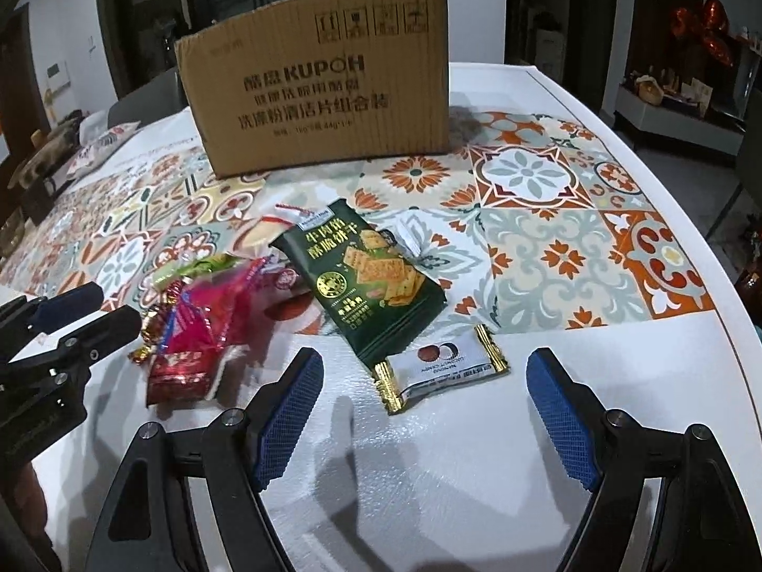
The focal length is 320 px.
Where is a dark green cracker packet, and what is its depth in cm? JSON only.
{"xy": [381, 302], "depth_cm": 14.6}
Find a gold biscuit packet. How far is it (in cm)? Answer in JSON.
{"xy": [407, 375], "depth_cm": 13.1}
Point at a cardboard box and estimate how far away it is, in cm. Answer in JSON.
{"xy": [340, 73], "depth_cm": 21.1}
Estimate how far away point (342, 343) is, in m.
0.152
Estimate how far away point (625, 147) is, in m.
0.285
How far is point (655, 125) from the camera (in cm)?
161.8
